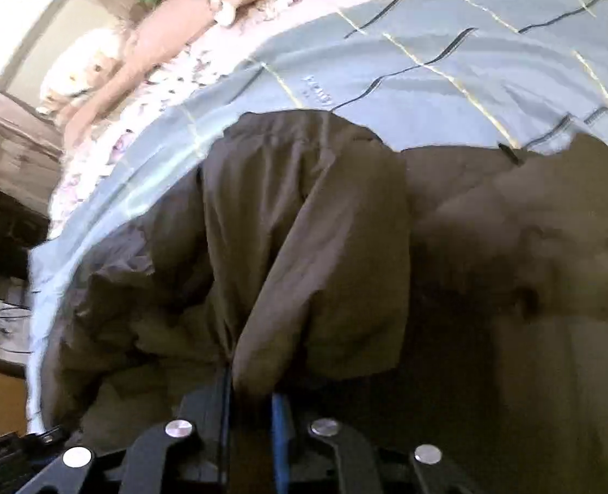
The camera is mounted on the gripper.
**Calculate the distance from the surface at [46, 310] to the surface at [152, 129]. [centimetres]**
43.8

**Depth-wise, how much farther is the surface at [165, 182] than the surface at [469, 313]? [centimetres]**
29.4

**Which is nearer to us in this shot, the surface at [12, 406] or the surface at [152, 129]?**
surface at [152, 129]

